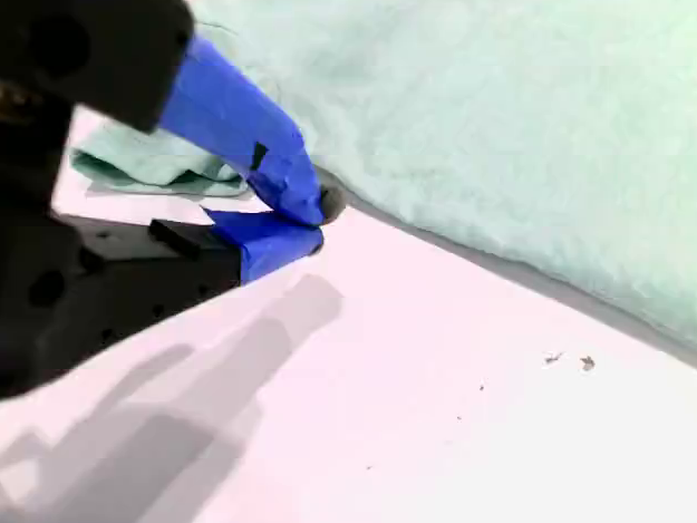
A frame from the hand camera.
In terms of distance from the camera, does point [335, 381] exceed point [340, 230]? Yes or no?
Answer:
no
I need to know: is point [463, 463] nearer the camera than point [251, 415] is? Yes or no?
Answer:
yes
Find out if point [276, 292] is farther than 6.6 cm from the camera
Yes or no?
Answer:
yes
